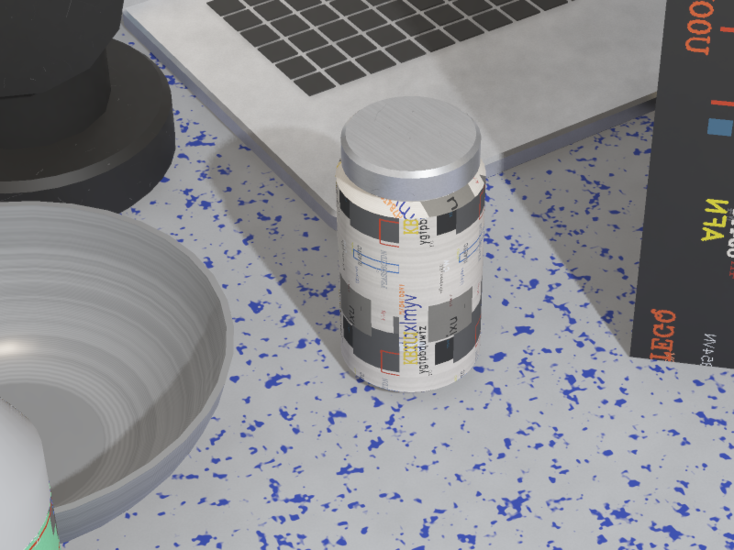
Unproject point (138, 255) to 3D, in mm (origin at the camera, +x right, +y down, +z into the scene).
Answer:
(-99, -9, 796)

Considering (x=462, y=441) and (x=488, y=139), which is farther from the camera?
(x=488, y=139)

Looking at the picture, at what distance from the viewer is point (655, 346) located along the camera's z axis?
803mm

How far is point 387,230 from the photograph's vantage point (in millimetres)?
733

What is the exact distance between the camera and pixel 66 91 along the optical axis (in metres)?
0.871

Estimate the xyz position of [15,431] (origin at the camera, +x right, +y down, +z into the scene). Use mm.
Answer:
(-110, 49, 576)

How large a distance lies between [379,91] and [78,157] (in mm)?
170

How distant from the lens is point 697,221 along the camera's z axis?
75.6cm

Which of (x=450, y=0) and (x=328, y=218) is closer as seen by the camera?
(x=328, y=218)

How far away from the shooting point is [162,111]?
90.5 cm

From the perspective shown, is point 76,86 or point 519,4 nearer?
point 76,86

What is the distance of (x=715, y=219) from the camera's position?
0.754 m

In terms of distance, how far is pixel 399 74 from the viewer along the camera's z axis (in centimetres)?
96.7

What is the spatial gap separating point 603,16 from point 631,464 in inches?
13.14

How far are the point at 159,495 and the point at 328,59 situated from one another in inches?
12.34

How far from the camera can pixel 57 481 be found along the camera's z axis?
751mm

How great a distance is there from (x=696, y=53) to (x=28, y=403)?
0.317 metres
